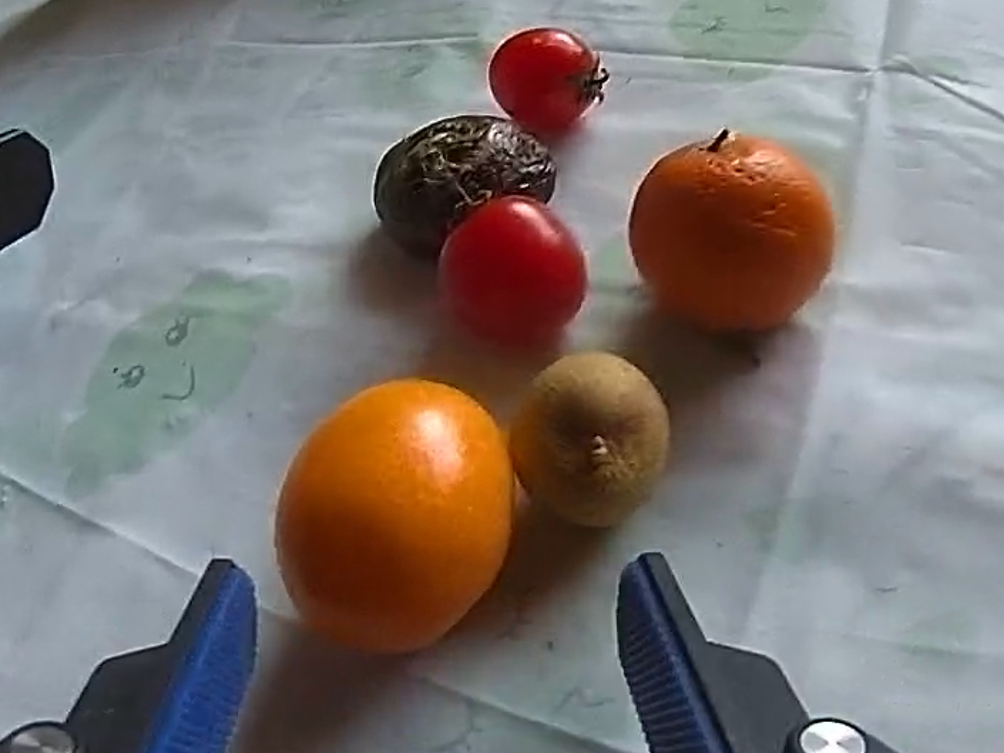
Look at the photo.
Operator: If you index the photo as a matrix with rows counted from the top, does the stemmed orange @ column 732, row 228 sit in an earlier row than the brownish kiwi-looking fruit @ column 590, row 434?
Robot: Yes.
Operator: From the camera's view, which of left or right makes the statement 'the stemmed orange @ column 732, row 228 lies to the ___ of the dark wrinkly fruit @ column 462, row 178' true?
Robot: Right.
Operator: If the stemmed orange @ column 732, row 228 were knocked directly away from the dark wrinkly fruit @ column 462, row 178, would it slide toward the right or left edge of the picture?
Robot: Right.
